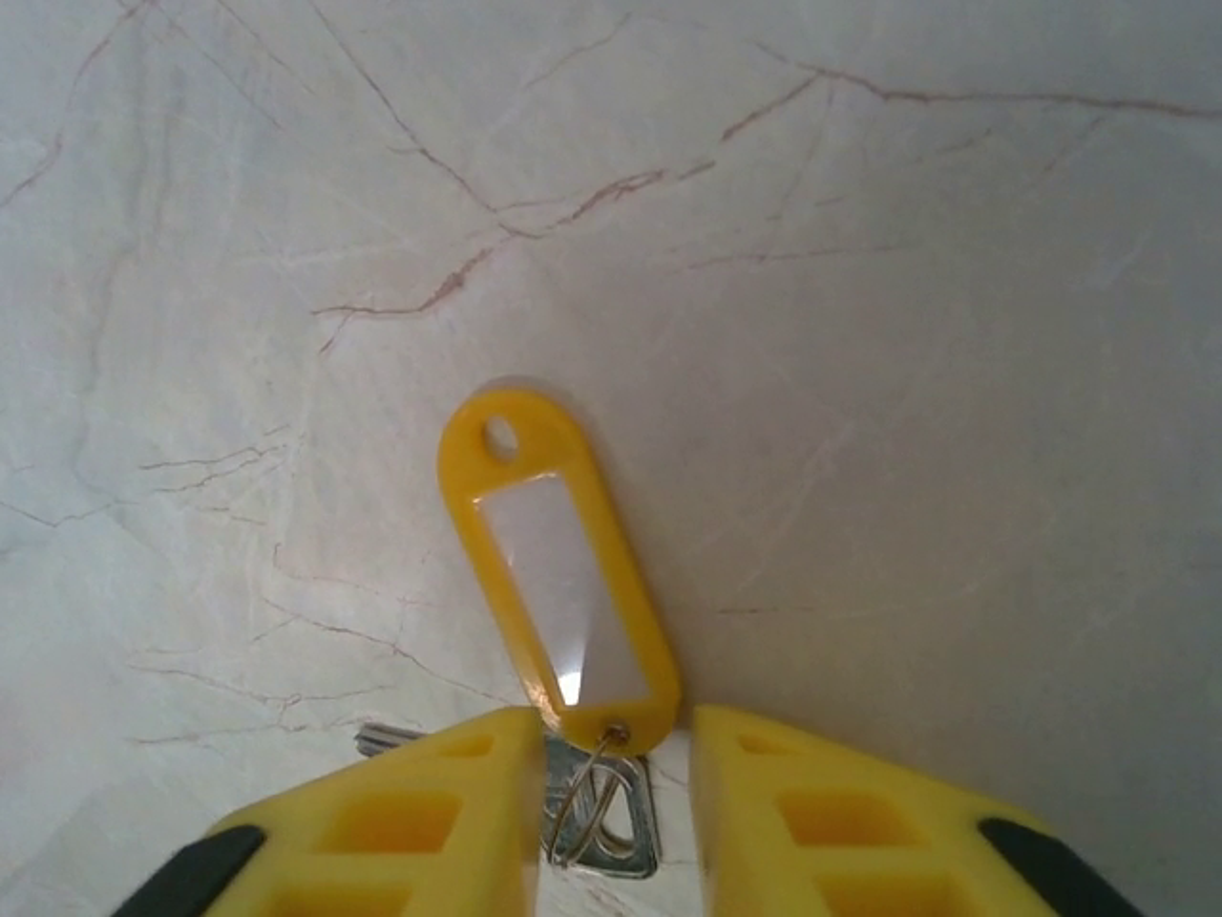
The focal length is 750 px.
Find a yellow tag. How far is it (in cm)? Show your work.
Pixel: (524, 491)
Edges: (484, 392), (629, 754)
Size in the image = sqrt((629 - 484)^2 + (754 - 392)^2) = 390 px
Real size ≈ 4.9 cm
Distance from the camera = focal length * real size / size in the image = 750 * 4.9 / 390 = 9.4 cm
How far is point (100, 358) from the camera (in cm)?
12.3
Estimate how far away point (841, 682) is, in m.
0.082
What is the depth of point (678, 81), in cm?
7.1
